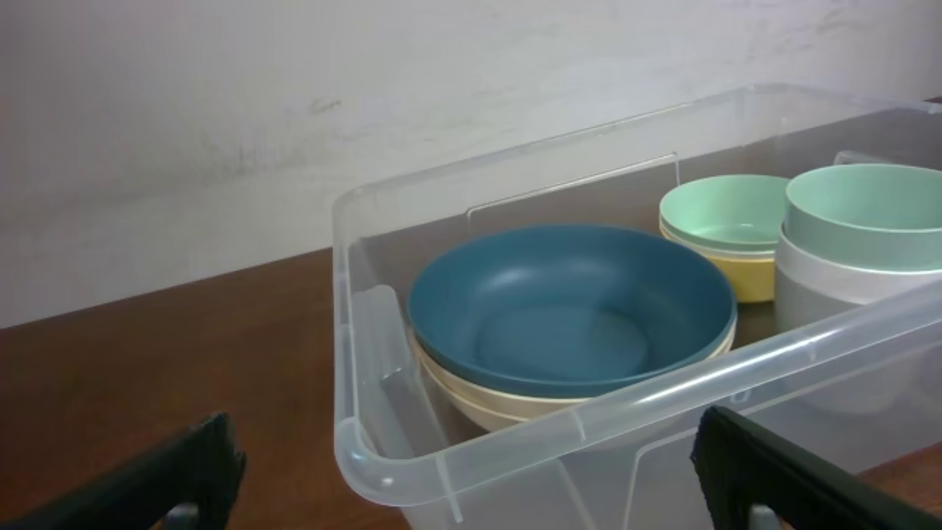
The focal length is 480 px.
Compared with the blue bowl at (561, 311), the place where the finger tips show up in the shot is lower.
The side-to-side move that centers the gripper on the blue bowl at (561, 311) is 68 millimeters to the right.
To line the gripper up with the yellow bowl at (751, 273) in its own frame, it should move 196 millimeters to the right and 79 millimeters down.
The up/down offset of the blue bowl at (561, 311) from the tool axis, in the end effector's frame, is 122 millimeters down.
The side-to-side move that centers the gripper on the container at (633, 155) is 137 millimeters to the right.
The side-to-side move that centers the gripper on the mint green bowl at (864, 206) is 213 millimeters to the right.
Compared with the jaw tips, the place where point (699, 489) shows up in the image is lower.
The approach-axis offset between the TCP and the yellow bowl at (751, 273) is 227 millimeters.
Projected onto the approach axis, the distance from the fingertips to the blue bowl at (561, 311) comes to 246 millimeters.
